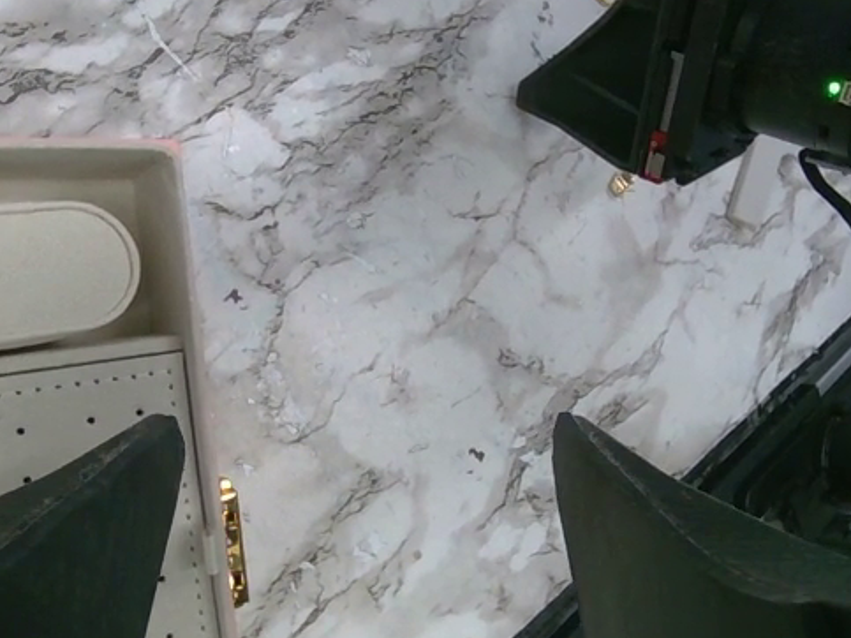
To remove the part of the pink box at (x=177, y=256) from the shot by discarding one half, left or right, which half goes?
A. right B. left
B. left

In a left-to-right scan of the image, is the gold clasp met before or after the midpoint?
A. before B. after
A. before

